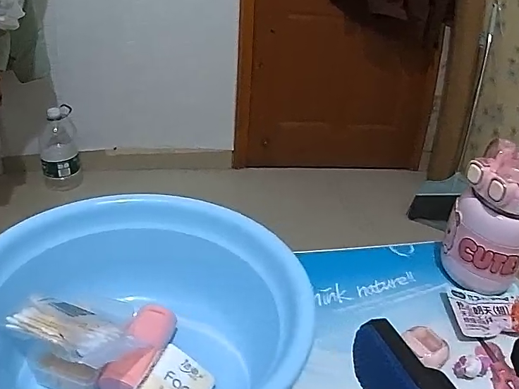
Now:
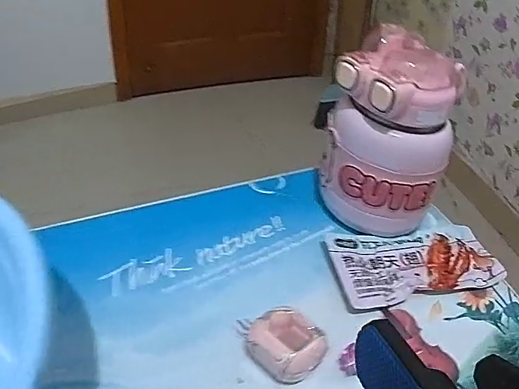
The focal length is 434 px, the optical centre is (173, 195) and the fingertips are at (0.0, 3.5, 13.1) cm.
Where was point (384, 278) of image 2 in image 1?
[483, 320]
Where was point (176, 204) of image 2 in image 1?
[339, 254]
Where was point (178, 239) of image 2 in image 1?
[341, 277]
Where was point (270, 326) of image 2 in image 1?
[415, 335]
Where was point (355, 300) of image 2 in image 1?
[465, 330]
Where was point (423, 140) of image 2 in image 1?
out of view
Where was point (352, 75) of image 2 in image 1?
[478, 174]
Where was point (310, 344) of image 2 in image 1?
[440, 349]
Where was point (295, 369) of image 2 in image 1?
[433, 363]
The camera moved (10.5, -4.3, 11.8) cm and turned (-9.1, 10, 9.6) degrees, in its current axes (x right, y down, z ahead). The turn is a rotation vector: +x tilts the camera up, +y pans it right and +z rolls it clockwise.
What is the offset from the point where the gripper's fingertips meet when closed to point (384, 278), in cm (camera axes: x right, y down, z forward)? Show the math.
Match in image 1: (483, 320)
Lens distortion: too large to triangulate
Estimated depth ≈ 29.2 cm
Right of the camera ≈ 15.7 cm
Down from the camera ≈ 6.2 cm
From the fingertips = (right, down, depth) - fingertips = (15.7, 6.2, 29.2) - (0.0, 3.5, 13.1) = (15.7, 2.7, 16.1) cm
Would the fingertips close on that exact spot? no
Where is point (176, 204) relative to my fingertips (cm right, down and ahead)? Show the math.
Match in image 1: (339, 254)
Lens distortion: too large to triangulate
Estimated depth ≈ 38.0 cm
Right of the camera = (x - centre x) * depth / focal length = (176 - 173) * 38.0 / 434 = 0.3 cm
Down from the camera = (y - centre y) * depth / focal length = (204 - 195) * 38.0 / 434 = 0.8 cm
From the fingertips = (right, down, depth) - fingertips = (0.3, 0.8, 38.0) - (0.0, 3.5, 13.1) = (0.3, -2.7, 24.9) cm
Would the fingertips close on that exact spot? no
